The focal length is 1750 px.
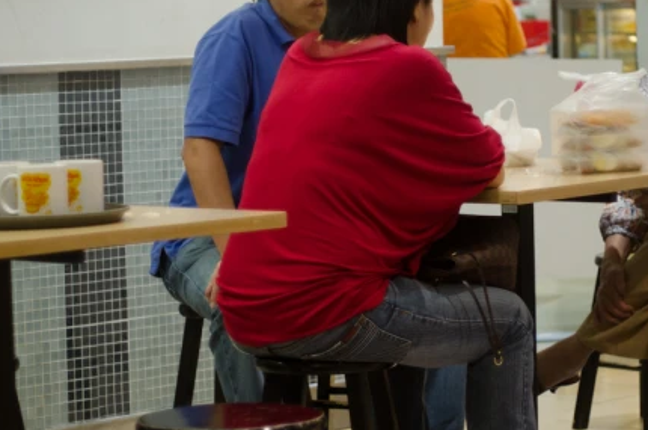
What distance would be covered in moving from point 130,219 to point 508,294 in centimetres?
102

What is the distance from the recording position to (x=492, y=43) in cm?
768

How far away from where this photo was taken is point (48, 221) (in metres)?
3.01

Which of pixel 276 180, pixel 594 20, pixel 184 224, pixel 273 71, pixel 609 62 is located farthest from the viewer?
pixel 594 20

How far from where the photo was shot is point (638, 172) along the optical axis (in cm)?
405

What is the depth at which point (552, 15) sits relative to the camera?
9469 mm

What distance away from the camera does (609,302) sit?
4.41 m

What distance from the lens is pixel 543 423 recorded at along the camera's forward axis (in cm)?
580

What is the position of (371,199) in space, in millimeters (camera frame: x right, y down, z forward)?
(98, -31, 3630)

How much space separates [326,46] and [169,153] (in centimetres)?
163

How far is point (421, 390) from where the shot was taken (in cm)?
417

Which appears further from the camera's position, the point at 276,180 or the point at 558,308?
the point at 558,308

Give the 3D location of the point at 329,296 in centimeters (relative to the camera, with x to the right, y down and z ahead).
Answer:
(1, 17, 358)

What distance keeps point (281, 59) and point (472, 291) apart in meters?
0.89

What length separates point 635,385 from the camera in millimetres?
6460

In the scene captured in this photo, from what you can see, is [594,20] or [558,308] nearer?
[558,308]

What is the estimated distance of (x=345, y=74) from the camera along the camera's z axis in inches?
142

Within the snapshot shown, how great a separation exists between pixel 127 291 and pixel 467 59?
2425mm

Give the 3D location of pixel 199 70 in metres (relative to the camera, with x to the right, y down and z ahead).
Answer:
(-0.30, -0.35, 4.27)

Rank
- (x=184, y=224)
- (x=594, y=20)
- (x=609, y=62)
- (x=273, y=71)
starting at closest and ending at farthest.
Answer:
1. (x=184, y=224)
2. (x=273, y=71)
3. (x=609, y=62)
4. (x=594, y=20)

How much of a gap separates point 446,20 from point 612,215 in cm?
319

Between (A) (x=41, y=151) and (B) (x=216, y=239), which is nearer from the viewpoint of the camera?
(B) (x=216, y=239)

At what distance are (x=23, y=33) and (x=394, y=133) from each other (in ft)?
5.56
